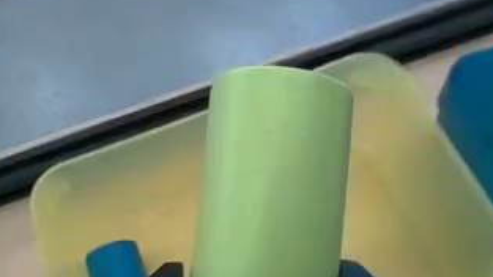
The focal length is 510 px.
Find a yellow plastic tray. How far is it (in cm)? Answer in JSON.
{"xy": [430, 238], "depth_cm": 26.1}
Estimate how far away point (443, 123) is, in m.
0.242
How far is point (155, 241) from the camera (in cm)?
28.9
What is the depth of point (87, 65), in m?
1.420
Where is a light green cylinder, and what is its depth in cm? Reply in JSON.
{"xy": [279, 107], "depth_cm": 9.5}
